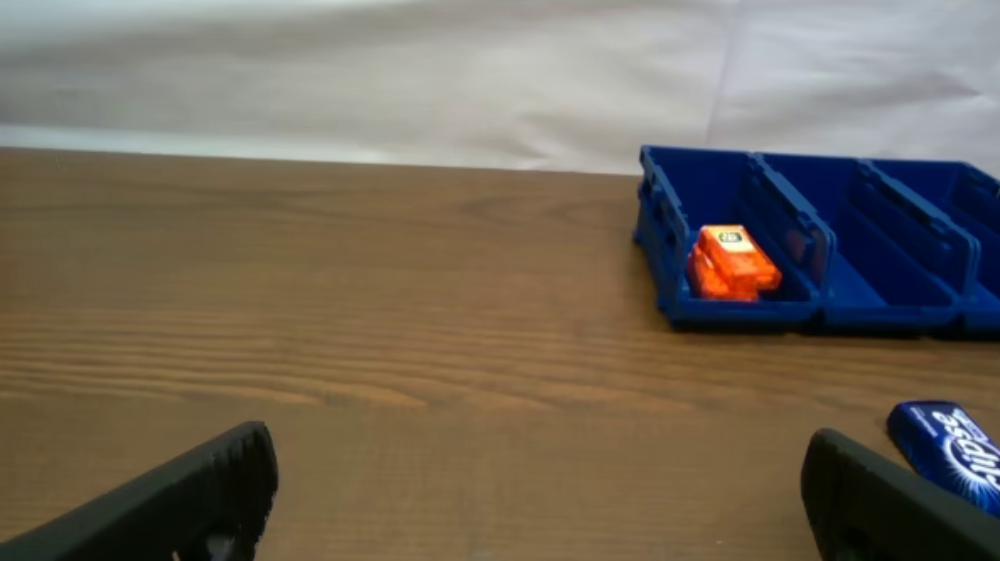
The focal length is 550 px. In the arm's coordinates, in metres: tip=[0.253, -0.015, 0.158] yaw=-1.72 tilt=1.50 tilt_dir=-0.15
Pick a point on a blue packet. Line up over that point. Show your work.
Blue packet: at (953, 454)
Going straight down, the gripper lands: below the picture
Error right in the picture ~ 0.219 m
Error up in the picture ~ 0.137 m
Picture right, in the arm's axes = (cos(yaw), sin(yaw)) = (cos(-1.72), sin(-1.72)) = (-0.149, -0.989)
Picture up, in the arm's axes = (-sin(yaw), cos(yaw)) = (0.989, -0.149)
Move = error right * picture right + error up * picture up = 0.219 * (-0.149, -0.989) + 0.137 * (0.989, -0.149) = (0.103, -0.237) m
New position = tip + move = (0.253, -0.015) + (0.103, -0.237) = (0.356, -0.252) m
Distance to move = sqrt(0.103**2 + (-0.237)**2) = 0.258 m
Lined up already (within 0.02 m)? 0.258 >= 0.02, so no
